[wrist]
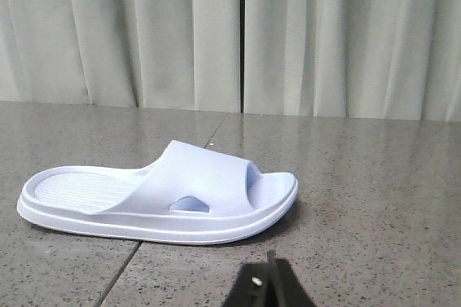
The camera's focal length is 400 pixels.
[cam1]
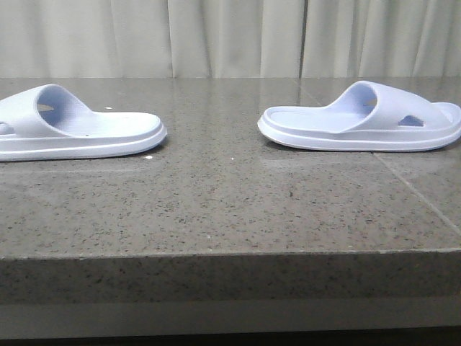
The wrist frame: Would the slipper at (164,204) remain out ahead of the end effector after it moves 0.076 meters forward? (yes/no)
Yes.
